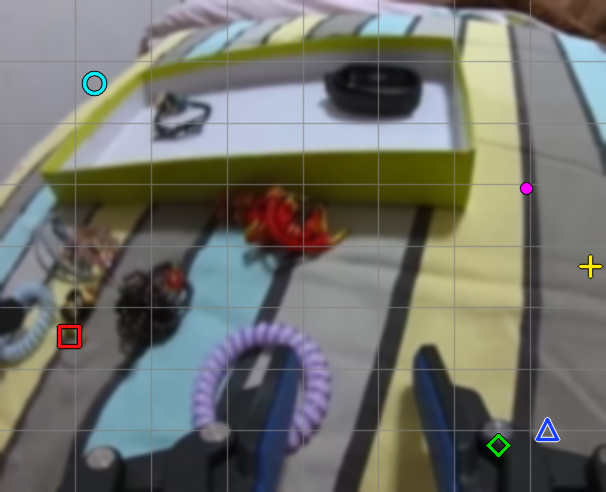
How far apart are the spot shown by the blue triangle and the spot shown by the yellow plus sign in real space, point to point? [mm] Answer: 77
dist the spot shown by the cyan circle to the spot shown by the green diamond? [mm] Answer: 1503
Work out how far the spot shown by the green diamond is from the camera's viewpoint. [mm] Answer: 66
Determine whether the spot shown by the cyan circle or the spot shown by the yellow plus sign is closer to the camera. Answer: spot shown by the yellow plus sign
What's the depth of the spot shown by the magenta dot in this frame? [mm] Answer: 173
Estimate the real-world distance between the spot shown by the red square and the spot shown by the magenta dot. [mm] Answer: 245
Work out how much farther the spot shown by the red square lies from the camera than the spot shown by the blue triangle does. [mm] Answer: 71
